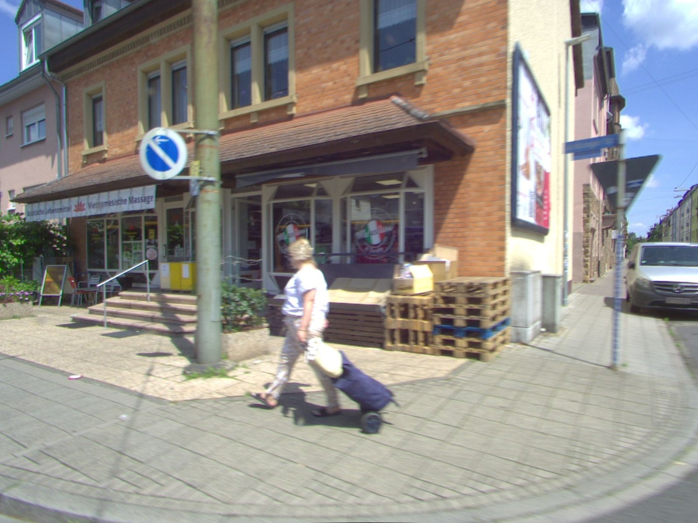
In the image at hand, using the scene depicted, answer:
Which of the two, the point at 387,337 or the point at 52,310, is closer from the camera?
the point at 387,337

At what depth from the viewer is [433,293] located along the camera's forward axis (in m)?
6.71

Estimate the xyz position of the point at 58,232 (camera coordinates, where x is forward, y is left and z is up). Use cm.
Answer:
(1497, 988, 96)

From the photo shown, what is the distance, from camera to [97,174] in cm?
1194

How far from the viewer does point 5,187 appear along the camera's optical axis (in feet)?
59.4

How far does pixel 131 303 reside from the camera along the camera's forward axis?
9650 millimetres

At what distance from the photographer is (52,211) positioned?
39.9 ft

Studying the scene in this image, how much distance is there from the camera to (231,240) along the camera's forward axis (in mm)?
10420

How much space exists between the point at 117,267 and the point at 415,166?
10736 millimetres

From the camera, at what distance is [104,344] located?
7.36 meters

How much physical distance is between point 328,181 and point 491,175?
3247 millimetres

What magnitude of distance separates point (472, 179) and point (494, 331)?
2.46 m

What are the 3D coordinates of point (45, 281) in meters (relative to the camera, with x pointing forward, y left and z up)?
(12.91, 8.90, -0.57)

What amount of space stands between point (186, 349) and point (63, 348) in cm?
199

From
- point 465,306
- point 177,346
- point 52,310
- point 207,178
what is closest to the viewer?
point 207,178

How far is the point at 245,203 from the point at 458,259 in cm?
579

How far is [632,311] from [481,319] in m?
8.28

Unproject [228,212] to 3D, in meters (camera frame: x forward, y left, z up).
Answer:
(10.21, 2.82, 1.10)

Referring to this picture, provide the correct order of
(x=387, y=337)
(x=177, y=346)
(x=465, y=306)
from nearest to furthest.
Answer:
(x=465, y=306) < (x=387, y=337) < (x=177, y=346)

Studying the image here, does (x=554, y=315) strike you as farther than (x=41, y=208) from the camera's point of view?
No

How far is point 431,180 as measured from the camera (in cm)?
747

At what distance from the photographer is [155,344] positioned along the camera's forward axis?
7.27 meters
